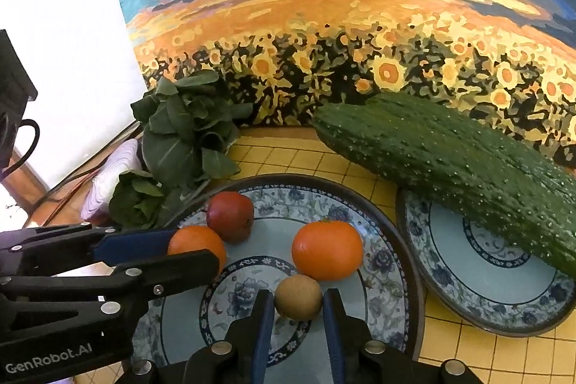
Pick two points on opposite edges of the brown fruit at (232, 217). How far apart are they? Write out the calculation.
Actual size ≈ 2.9 cm
Edge pixels: (206, 212), (253, 221)
Apparent size = √((253 - 206)² + (221 - 212)²) = 48 px
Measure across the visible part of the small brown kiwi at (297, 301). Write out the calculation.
Actual size ≈ 2.1 cm
Edge pixels: (296, 319), (300, 274)
Apparent size = √((300 - 296)² + (319 - 274)²) = 45 px
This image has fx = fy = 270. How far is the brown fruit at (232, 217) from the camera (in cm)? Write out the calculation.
Depth = focal length · actual size / apparent size = 270 · 2.9 / 48 = 16.3 cm
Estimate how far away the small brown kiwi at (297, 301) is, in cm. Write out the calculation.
Depth = focal length · actual size / apparent size = 270 · 2.1 / 45 = 12.6 cm
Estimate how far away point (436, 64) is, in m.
0.160
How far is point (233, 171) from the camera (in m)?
0.190
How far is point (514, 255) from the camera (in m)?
0.124
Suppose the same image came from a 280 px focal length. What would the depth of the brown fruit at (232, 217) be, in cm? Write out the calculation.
Depth = focal length · actual size / apparent size = 280 · 2.9 / 48 = 16.9 cm
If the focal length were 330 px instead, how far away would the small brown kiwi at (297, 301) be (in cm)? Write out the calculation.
Depth = focal length · actual size / apparent size = 330 · 2.1 / 45 = 15.4 cm
